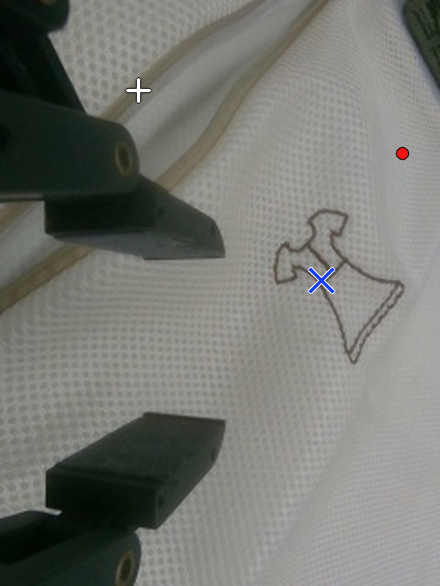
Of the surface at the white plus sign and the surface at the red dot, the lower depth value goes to the surface at the white plus sign.
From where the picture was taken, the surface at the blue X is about 8.0 inches away.
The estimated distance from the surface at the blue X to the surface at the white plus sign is 4.8 inches.
